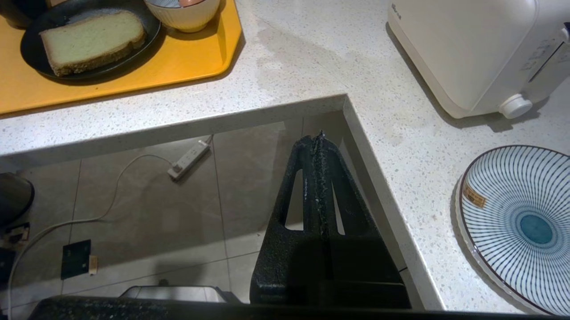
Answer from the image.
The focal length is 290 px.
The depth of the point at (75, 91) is 42.0 centimeters.
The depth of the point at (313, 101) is 40.8 centimeters.
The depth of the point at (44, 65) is 43.0 centimeters.
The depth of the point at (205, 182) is 132.2 centimeters.
